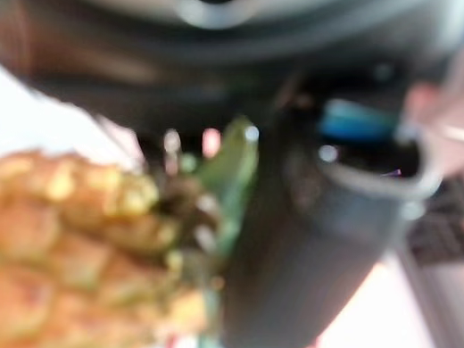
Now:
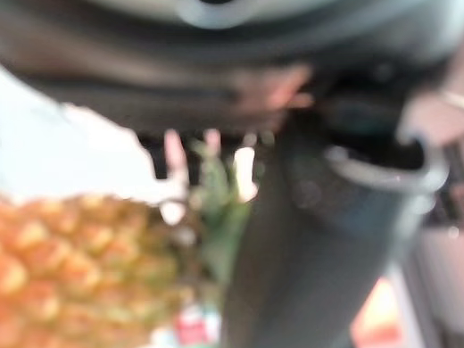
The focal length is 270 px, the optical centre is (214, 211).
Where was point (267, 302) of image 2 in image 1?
on the gripper
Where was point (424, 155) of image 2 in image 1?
on the gripper
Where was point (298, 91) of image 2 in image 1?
on the gripper
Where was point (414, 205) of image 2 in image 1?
on the gripper
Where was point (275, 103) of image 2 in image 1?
moved
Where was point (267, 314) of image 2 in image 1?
on the gripper
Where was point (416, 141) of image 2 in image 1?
on the gripper
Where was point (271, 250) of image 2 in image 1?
on the gripper
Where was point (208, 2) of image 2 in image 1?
on the gripper
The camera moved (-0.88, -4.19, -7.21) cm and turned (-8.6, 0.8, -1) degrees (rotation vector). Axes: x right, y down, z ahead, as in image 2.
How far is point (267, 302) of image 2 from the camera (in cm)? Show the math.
Match in image 1: it moves with the camera, so can't triangulate
Estimated depth ≈ 6.9 cm
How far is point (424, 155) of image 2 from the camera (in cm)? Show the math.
Match in image 1: it moves with the camera, so can't triangulate
Estimated depth ≈ 6.4 cm
